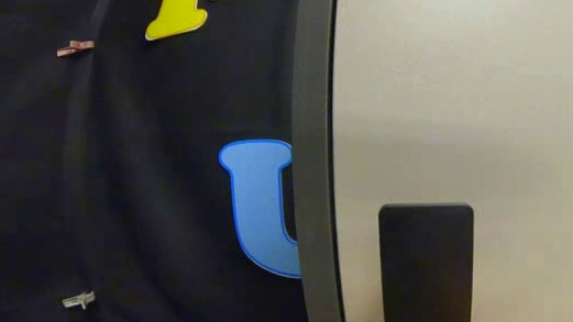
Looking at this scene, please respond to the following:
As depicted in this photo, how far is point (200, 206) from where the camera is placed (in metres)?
0.688

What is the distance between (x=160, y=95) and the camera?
743mm

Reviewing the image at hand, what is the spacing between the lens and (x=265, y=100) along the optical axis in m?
0.650

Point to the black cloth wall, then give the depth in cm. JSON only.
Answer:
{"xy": [157, 217], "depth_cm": 72.7}

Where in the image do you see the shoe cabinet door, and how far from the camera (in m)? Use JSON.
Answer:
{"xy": [553, 128], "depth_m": 0.108}

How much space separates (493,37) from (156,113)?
72.8 centimetres

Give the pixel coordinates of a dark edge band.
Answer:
[311,139]

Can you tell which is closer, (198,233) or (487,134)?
(487,134)

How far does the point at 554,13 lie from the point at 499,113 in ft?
0.188

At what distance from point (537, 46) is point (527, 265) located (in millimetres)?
103

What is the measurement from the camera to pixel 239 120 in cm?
66.6

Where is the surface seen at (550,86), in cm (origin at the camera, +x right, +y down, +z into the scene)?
(9.6, -3.6, 10.7)

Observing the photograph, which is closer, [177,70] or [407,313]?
[407,313]

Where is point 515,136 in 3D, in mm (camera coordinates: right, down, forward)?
(83, -12, 113)

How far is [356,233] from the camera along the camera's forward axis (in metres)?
0.134

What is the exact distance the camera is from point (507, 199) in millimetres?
115

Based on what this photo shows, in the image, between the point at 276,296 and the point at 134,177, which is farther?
the point at 134,177

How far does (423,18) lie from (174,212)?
67.8 centimetres

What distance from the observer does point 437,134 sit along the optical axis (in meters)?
0.122

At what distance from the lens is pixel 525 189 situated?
11.3cm
